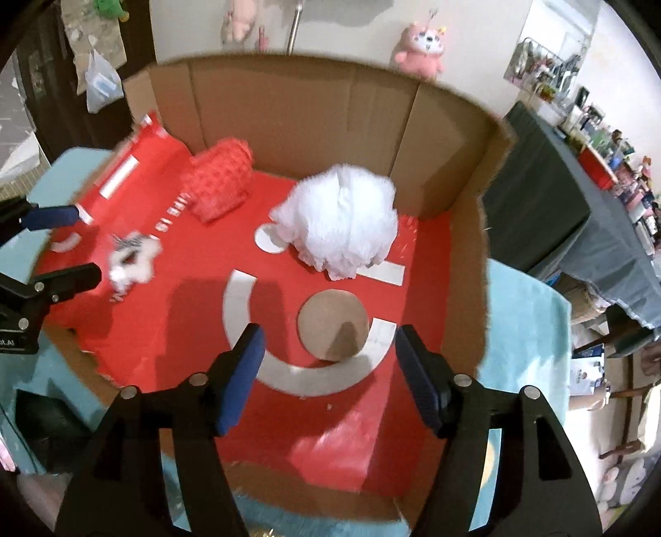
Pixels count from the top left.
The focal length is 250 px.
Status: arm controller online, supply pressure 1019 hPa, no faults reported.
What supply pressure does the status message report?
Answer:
1019 hPa
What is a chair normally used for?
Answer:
A chair is normally used for sitting on.
Depth of the surface at (325,409) from the viewer, in m? Just the number.
Answer:
0.157
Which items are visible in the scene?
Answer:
Cardboard box, white puff, red netted item, small furry item, tan disc, black and blue grippers, pink plush toys, covered tables
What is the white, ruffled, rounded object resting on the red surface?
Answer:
A mesh bath puff
what is distance of the spot @ (132,260) to the camera
In m, please. Just the number.
Answer:
0.183
what is distance between the sponge @ (332,324) and the puff @ (340,221)
In m, please. Just the number.
Answer:
0.074
Estimate the depth separation of the spot @ (221,186) relative to the puff @ (340,221). In m, please. Just the number.
Answer:
0.030
